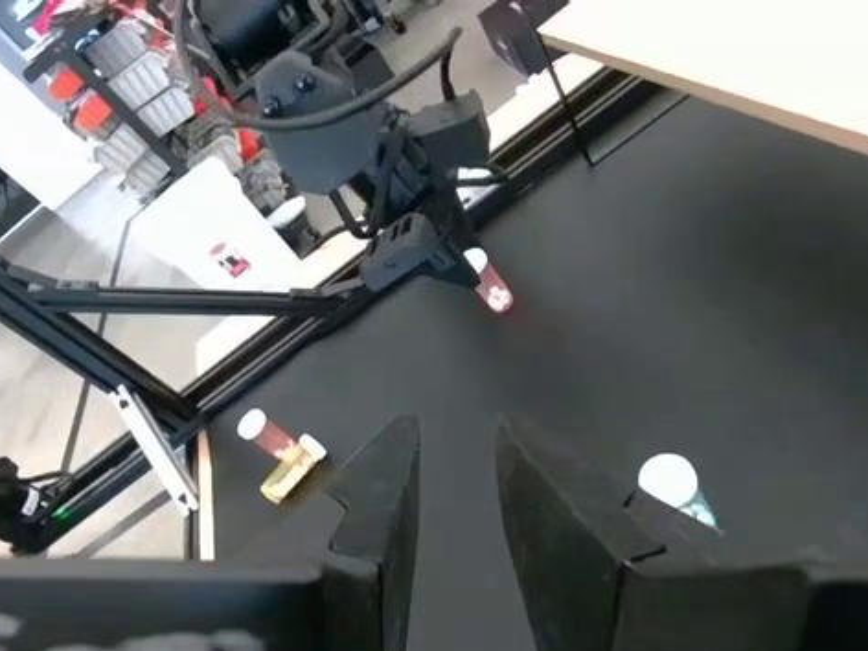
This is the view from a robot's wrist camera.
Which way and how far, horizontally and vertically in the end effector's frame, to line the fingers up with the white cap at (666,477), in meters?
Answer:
Move the gripper 0.123 m right and 0.114 m down.
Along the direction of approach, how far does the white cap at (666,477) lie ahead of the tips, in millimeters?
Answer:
About 154 mm.
